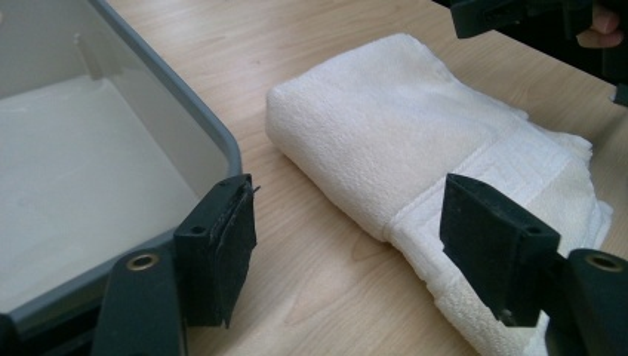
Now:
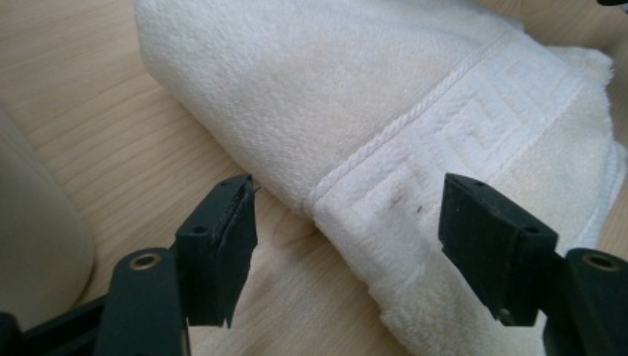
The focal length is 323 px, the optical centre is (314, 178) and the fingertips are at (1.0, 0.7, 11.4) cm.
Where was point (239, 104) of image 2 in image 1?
[342, 162]
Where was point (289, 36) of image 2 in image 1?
[375, 121]
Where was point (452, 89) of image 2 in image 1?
[479, 159]
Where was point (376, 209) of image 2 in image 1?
[433, 232]
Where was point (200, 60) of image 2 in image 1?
[316, 132]
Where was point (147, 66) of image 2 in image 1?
[269, 131]
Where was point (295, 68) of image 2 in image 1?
[380, 142]
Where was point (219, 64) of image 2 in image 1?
[329, 136]
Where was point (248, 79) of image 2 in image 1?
[349, 147]
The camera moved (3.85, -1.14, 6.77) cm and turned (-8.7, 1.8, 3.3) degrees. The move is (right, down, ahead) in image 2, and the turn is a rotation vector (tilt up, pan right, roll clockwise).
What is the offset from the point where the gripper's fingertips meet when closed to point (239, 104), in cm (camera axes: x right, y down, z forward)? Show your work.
In image 1: (342, 162)
Lens distortion: small
Corrected for the turn = (342, 162) rotated by (8.7, -1.8, -3.3) degrees = (330, 111)
Disparity in x = 330 - 239 = 91 px
Pixels from centre = 330 - 314 = 16 px
Depth = (focal length * move right - pixels from centre * move ahead) / disparity = (323 * 3.85 - 16 * 6.77) / 91 = (1243.55 - 108.32) / 91 = 1135.23 / 91 = 12.5 cm
Right of the camera = (x - centre x) * depth / focal length = (239 - 314) * 12.5 / 323 = -2.9 cm
Down from the camera = (y - centre y) * depth / focal length = (104 - 178) * 12.5 / 323 = -2.9 cm
Offset = (right, down, depth) - fingertips = (-2.9, -2.9, 12.5) - (1.0, 0.7, 11.4) = (-3.9, -3.6, 1.1) cm
If I closed now, would that point be between the fingertips? no
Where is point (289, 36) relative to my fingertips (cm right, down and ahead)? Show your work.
In image 1: (375, 121)
Lens distortion: small
Corrected for the turn = (375, 121) rotated by (8.7, -1.8, -3.3) degrees = (362, 66)
Disparity in x = 362 - 289 = 73 px
Pixels from centre = 362 - 314 = 48 px
Depth = (focal length * move right - pixels from centre * move ahead) / disparity = (323 * 3.85 - 48 * 6.77) / 73 = (1243.55 - 324.96) / 73 = 918.59 / 73 = 12.6 cm
Right of the camera = (x - centre x) * depth / focal length = (289 - 314) * 12.6 / 323 = -1.0 cm
Down from the camera = (y - centre y) * depth / focal length = (36 - 178) * 12.6 / 323 = -5.5 cm
Offset = (right, down, depth) - fingertips = (-1.0, -5.5, 12.6) - (1.0, 0.7, 11.4) = (-2.0, -6.2, 1.2) cm
If I closed now, would that point be between the fingertips? no
